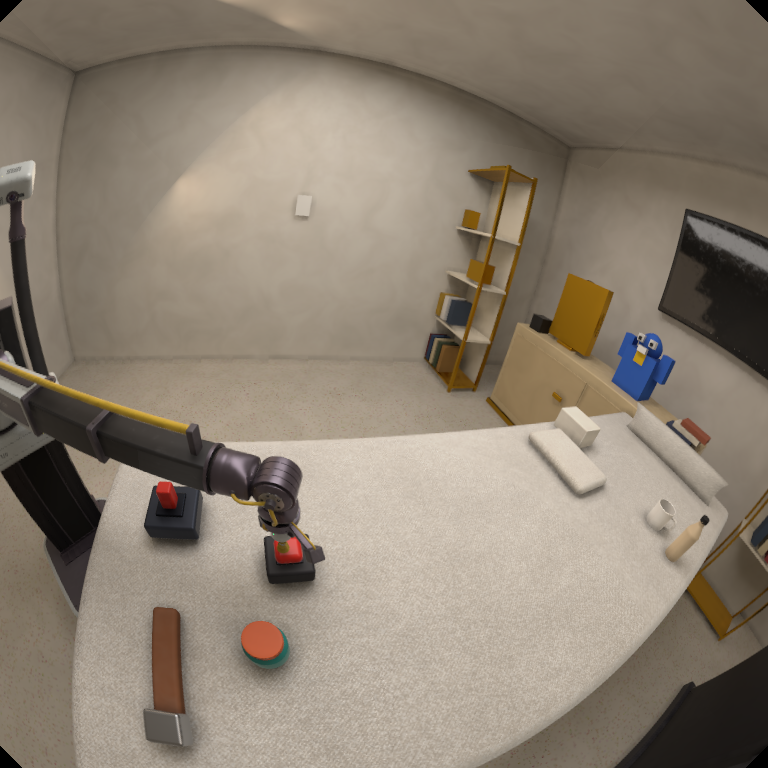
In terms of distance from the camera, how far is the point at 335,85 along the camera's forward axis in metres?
1.815

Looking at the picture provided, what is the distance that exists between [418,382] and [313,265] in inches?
59.41

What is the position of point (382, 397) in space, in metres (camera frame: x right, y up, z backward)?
(-0.013, -0.118, -2.787)

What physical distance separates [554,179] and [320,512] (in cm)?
398.5

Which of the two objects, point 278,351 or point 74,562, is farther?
point 278,351

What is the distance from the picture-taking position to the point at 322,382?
2822 mm

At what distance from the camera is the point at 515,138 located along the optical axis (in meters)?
2.427

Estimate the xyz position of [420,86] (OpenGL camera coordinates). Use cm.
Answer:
(33.0, 268.8, -196.7)

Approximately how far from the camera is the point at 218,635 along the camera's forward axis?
1.357 feet

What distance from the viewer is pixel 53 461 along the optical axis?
0.677m

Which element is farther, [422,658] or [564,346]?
[564,346]

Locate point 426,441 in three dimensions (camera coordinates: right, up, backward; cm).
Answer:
(14.6, -19.7, -107.3)

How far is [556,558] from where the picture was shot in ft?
2.286

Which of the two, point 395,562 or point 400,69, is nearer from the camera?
point 395,562

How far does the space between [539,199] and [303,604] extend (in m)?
3.956

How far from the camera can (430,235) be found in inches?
111.18

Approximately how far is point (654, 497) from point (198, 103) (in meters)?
3.895

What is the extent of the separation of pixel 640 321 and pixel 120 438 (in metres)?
3.380

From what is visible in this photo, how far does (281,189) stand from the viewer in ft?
7.294

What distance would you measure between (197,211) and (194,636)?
2835mm

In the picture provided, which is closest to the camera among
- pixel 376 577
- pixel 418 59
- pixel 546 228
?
pixel 376 577

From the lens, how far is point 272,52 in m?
1.474

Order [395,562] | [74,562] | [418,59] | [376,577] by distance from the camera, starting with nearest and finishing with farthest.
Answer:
[376,577], [395,562], [74,562], [418,59]
